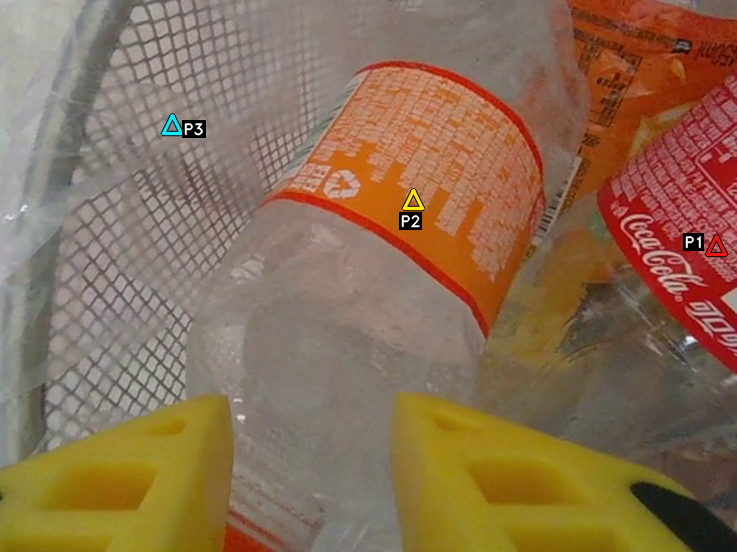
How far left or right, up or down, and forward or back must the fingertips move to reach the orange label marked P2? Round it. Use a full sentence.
The three-part move needed to put the fingertips on the orange label marked P2 is 2 cm right, 2 cm up and 3 cm forward.
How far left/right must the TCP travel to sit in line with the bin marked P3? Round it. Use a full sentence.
With respect to the gripper tips, the lateral displacement of the bin marked P3 is 3 cm left.
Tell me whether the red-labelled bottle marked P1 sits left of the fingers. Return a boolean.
False
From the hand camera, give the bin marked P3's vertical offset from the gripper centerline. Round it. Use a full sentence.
Measured in the wrist cam image, the bin marked P3's vertical distance from the end effector's aim line is 3 cm up.
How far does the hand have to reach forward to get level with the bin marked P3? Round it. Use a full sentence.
The approach-axis offset between the TCP and the bin marked P3 is 5 cm.
